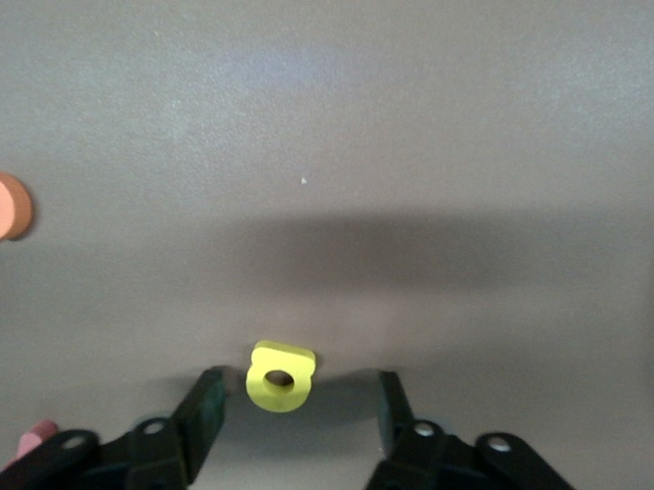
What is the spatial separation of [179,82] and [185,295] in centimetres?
7.8

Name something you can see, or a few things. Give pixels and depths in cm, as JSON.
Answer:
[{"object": "yellow looped letter", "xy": [281, 377], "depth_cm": 15.6}]

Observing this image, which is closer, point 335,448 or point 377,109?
point 377,109

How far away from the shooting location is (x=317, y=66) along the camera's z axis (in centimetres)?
13.8

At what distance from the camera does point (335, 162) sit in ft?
0.471

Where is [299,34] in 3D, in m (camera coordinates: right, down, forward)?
(-0.010, -0.074, 0.136)

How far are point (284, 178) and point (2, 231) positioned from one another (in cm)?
10.1

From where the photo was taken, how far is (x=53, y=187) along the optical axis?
0.144 metres

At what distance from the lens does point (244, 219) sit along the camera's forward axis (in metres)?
0.147

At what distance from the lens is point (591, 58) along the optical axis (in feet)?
0.455

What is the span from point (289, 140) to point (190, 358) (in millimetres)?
93

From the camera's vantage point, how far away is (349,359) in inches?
6.15

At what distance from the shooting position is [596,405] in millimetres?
161

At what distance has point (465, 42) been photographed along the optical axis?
0.137 m

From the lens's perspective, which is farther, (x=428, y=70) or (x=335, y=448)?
(x=335, y=448)

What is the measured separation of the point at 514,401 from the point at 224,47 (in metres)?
0.175

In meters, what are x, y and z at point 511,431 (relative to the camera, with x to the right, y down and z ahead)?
(0.075, 0.077, 0.162)
